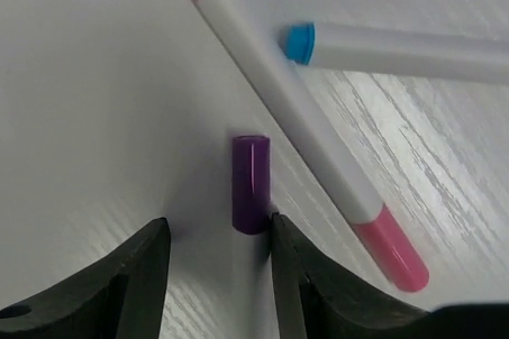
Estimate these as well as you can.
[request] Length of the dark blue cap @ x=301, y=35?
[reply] 1.2 centimetres
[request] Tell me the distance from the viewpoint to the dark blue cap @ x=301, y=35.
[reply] 13.0 centimetres
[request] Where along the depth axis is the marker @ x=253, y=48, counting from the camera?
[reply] 13.2 centimetres
